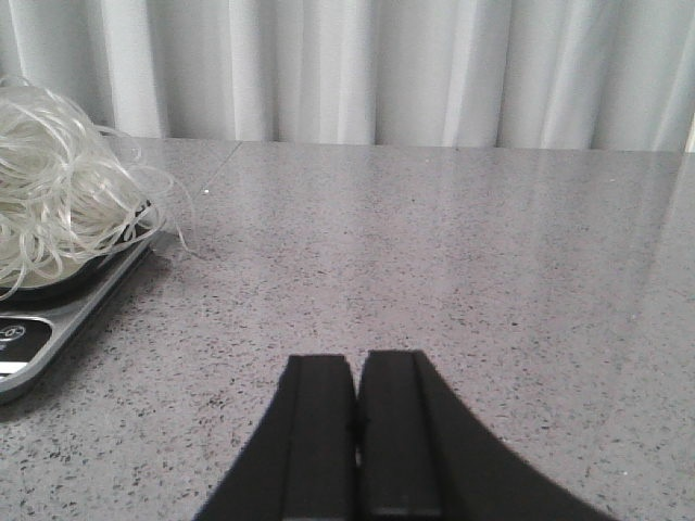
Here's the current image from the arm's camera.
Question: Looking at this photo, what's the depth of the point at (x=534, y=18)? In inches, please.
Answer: ~26 inches

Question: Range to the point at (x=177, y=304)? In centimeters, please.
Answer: ~32 centimeters

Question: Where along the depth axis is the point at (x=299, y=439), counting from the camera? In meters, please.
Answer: ~0.08 meters

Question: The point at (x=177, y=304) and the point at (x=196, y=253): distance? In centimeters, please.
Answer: ~7 centimeters

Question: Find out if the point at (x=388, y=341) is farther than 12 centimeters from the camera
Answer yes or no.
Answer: yes

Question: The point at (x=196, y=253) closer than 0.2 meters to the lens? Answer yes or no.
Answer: no

